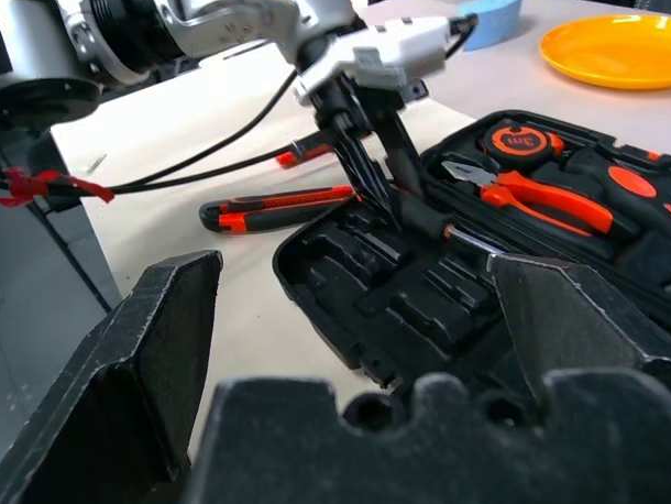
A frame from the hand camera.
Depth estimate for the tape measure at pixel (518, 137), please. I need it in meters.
0.364
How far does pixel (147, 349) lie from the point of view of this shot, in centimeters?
6.1
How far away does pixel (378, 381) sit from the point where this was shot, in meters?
0.240
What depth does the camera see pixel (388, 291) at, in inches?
11.3
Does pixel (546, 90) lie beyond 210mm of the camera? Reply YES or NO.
YES
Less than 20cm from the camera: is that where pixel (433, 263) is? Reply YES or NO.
NO
